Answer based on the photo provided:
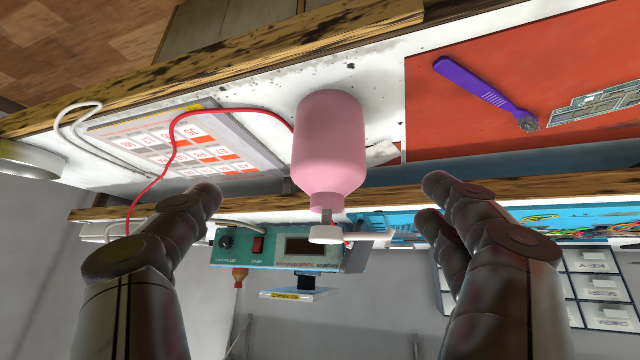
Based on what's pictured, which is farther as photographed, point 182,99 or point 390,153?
point 390,153

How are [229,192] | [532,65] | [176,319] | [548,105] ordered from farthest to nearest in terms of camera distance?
[229,192] → [548,105] → [532,65] → [176,319]

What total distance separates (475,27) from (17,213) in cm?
224.6

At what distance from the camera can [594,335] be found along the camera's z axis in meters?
0.600

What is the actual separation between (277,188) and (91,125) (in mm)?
285

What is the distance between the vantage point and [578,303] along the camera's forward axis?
20.21 inches

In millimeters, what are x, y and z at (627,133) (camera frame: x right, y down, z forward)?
(335, -51, 246)

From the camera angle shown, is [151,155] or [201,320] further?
[201,320]

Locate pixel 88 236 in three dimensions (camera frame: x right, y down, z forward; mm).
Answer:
(-508, 124, 494)

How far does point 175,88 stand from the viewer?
0.696 feet

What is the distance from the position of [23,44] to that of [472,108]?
1.707 metres

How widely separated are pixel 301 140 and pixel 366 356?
847 millimetres

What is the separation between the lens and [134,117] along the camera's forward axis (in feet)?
0.822

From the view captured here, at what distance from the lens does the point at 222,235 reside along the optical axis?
1.479 ft

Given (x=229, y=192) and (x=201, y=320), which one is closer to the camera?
(x=229, y=192)

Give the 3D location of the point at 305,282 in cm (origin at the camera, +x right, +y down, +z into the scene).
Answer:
(-3.1, 21.9, 48.1)

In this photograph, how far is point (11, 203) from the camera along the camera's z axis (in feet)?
4.303

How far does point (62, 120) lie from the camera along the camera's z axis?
269mm

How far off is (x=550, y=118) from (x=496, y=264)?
0.855 ft

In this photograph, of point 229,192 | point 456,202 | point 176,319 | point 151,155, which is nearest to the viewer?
point 176,319

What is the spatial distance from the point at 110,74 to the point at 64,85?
1.098 feet

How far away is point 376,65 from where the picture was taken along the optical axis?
179mm

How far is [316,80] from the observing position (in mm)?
195
